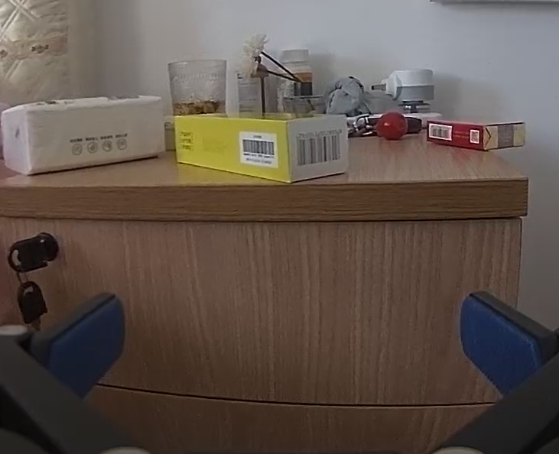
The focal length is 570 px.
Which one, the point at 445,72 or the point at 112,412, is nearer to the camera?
the point at 112,412

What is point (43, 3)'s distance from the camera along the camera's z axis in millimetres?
689

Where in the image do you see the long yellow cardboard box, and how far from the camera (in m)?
(261, 147), 0.374 m

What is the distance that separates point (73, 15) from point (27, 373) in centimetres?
75.9

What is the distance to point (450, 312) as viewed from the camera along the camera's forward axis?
1.220 ft

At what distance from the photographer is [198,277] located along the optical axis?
0.398 m

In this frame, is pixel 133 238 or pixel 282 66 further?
pixel 282 66

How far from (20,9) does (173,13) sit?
230mm

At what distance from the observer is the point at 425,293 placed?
37.1 centimetres

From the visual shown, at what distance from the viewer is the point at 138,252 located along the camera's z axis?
40.2cm

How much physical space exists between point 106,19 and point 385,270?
0.649m

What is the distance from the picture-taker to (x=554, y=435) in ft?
0.217

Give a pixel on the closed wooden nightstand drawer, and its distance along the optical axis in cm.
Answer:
(284,302), 39.1 cm

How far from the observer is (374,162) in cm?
42.8

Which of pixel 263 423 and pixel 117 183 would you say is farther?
pixel 263 423

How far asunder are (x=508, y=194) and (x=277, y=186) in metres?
0.146

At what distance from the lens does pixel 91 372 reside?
116 mm

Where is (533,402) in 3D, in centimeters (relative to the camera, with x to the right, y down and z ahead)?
(3.4, 2.4, 6.9)

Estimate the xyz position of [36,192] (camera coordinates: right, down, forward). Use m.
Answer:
(-0.181, -0.022, 0.396)
